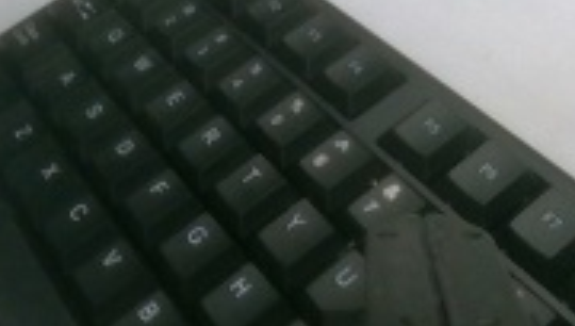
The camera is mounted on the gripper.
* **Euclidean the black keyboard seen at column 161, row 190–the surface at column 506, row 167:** 8.3 cm
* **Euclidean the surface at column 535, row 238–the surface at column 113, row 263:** 9.5 cm
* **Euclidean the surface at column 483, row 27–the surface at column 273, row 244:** 10.5 cm
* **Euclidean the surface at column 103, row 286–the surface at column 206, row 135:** 4.5 cm
